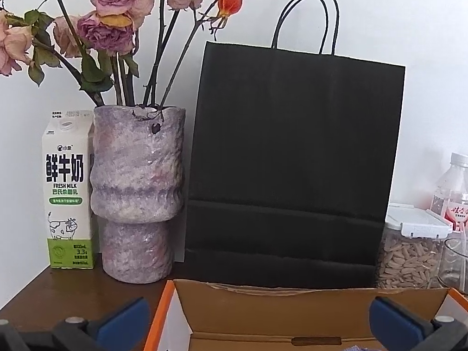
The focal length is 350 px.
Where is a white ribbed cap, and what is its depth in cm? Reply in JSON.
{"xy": [457, 159], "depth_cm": 48.6}
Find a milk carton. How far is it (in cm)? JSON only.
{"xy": [68, 136], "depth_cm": 41.6}
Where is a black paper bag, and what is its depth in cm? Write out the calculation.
Position in the image: (294, 134)
Opposite edges: (194, 128), (395, 149)
Span in the image = √((395 − 194)² + (149 − 128)²) = 202 px
Real span ≈ 24.8 cm
Distance = focal length × real span / span in the image = 350 × 24.8 / 202 = 43.0 cm
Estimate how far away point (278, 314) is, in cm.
35.7
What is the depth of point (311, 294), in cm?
35.2
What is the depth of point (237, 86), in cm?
39.8
